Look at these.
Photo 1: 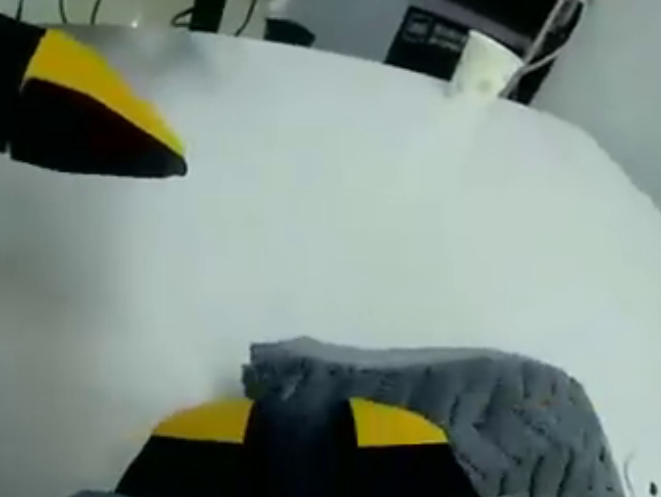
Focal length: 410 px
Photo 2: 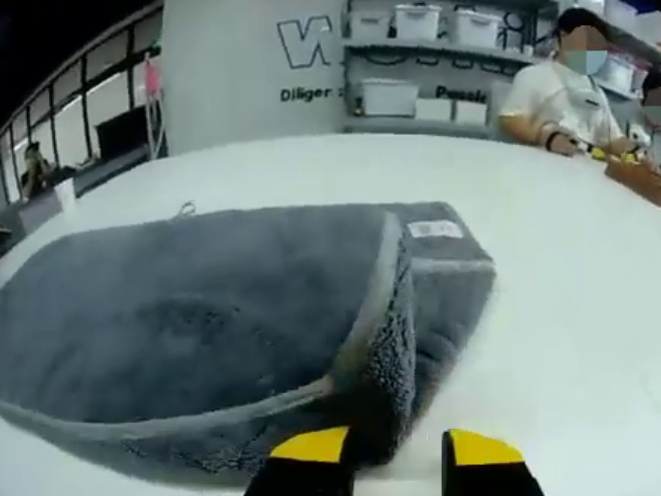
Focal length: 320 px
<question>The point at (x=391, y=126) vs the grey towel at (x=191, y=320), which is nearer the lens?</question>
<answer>grey towel at (x=191, y=320)</answer>
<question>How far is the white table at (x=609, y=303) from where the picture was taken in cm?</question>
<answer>17.6</answer>
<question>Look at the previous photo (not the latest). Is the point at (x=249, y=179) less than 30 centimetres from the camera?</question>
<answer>Yes.</answer>
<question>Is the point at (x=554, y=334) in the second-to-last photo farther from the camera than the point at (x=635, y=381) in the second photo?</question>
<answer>Yes.</answer>
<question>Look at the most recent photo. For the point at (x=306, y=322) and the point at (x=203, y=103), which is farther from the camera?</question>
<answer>point at (x=203, y=103)</answer>
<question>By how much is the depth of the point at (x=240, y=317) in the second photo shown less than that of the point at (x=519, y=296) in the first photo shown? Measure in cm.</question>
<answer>5.0</answer>
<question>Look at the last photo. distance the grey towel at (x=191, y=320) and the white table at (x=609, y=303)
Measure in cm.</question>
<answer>32.2</answer>
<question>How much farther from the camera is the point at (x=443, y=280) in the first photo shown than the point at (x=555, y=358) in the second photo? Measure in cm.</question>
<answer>8.9</answer>
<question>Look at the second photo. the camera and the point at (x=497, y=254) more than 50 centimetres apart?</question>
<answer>No.</answer>
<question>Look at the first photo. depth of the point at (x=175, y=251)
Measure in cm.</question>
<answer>17.5</answer>
